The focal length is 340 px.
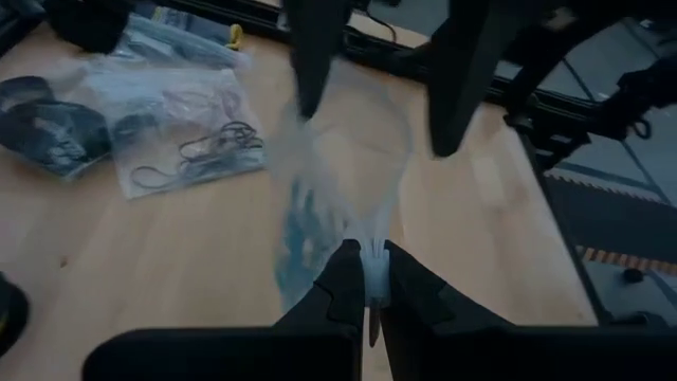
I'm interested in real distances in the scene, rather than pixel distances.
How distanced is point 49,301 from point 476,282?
398 mm

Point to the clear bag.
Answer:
(370,262)

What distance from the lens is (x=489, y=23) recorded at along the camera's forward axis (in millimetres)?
120

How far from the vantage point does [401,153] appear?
480 millimetres

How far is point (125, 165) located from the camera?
33.7cm

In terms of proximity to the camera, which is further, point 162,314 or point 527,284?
point 527,284

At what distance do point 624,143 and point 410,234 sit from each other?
2667 mm

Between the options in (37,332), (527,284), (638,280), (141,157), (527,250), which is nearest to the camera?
(37,332)

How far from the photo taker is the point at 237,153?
38.6 cm

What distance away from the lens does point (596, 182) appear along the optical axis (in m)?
1.889

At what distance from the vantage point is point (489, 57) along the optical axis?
0.396ft

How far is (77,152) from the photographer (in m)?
0.305

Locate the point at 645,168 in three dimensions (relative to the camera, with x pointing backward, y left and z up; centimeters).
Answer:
(-216.7, -195.3, 15.9)

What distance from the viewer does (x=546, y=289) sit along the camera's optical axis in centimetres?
41.1

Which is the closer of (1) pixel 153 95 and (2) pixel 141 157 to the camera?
(2) pixel 141 157

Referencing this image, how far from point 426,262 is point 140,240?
28.9 cm

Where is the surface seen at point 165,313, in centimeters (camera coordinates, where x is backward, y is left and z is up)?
(-27.6, 14.3, -9.8)

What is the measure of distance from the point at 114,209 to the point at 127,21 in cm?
27.5
